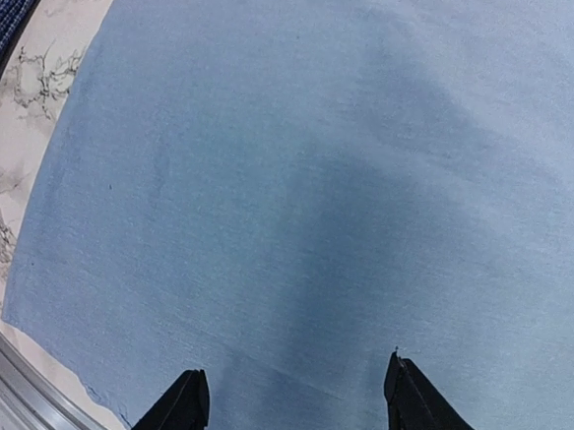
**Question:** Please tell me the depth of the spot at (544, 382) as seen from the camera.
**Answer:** 11.0cm

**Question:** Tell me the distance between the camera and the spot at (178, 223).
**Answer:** 15.6cm

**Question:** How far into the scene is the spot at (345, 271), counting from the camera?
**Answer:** 13.6cm

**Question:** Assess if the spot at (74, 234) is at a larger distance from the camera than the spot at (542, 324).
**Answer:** Yes

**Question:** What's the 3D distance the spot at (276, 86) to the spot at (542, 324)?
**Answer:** 16.1cm

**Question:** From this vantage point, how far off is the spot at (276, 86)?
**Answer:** 14.8cm

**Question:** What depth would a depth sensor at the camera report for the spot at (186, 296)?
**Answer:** 15.1cm

